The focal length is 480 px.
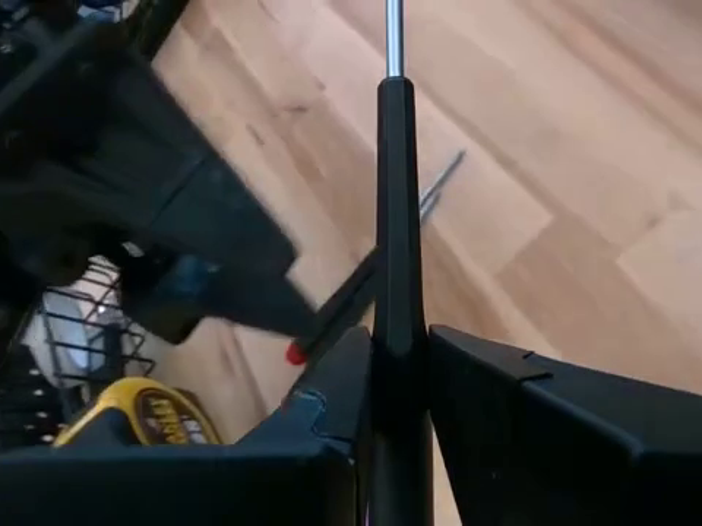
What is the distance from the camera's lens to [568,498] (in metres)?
0.047

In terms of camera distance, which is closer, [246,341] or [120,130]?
[120,130]

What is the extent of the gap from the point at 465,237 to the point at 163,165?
178 millimetres

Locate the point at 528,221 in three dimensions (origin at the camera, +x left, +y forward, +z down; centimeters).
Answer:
(-9.2, 24.3, -2.2)

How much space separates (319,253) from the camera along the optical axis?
0.334 meters

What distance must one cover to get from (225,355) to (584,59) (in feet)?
1.020

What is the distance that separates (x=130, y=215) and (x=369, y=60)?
10.52 inches

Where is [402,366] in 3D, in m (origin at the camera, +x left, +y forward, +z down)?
(-0.010, 0.094, 0.021)

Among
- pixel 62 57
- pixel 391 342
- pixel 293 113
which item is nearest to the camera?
pixel 391 342

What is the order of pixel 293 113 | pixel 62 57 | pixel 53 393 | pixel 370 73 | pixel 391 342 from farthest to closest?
pixel 53 393 > pixel 293 113 > pixel 370 73 > pixel 62 57 > pixel 391 342

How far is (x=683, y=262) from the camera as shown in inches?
7.74

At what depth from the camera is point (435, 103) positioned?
298 millimetres

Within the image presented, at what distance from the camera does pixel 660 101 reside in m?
0.215

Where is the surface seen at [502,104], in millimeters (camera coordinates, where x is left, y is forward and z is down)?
(-87, 268, -91)

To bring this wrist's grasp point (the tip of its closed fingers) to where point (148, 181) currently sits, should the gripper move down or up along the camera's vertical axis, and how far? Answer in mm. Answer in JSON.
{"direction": "up", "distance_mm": 42}

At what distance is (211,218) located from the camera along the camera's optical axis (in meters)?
0.127

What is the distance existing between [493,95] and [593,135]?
65 mm

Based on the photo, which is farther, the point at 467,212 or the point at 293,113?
the point at 293,113

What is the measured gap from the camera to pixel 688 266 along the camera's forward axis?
19.5 cm

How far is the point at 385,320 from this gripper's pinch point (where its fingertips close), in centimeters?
1.6

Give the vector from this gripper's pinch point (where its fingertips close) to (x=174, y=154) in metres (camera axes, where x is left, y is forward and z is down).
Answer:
(0.061, 0.019, -0.049)

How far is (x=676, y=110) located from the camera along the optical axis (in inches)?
8.29

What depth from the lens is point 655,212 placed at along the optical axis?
0.679 feet

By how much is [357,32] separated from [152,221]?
291mm

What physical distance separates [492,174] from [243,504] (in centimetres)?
25.2

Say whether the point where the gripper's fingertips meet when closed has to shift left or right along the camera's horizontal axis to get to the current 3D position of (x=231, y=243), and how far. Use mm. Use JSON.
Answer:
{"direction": "left", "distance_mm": 45}
